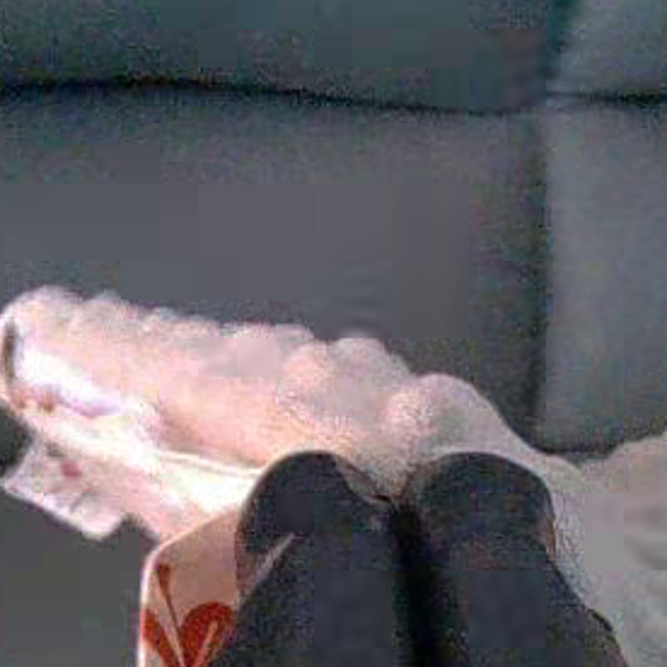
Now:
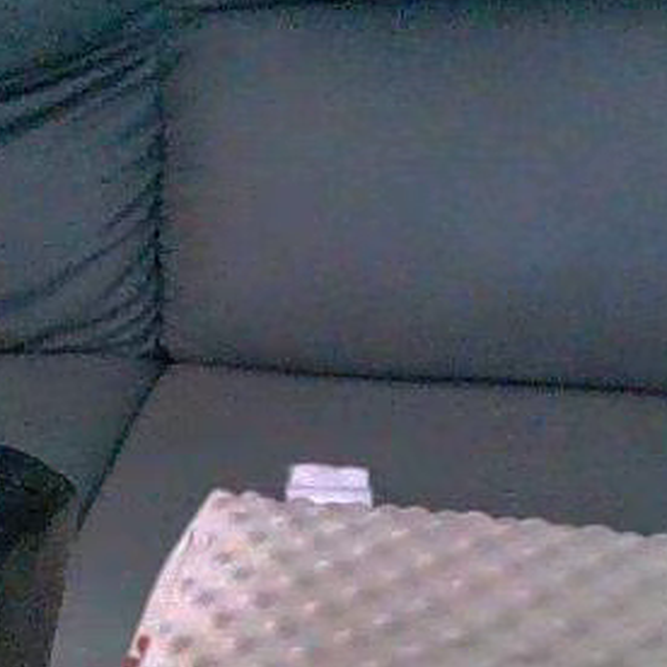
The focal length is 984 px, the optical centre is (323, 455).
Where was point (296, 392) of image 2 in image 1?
out of view
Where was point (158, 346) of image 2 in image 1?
out of view
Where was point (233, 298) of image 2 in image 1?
out of view
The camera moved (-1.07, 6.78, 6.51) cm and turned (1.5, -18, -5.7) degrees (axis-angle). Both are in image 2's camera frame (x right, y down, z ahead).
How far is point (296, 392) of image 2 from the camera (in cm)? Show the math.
Same point in image 1: out of view, so can't triangulate
Depth by eye ≈ 68.7 cm
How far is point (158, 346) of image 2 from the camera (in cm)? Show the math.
Same point in image 1: out of view, so can't triangulate
Depth by eye ≈ 73.5 cm
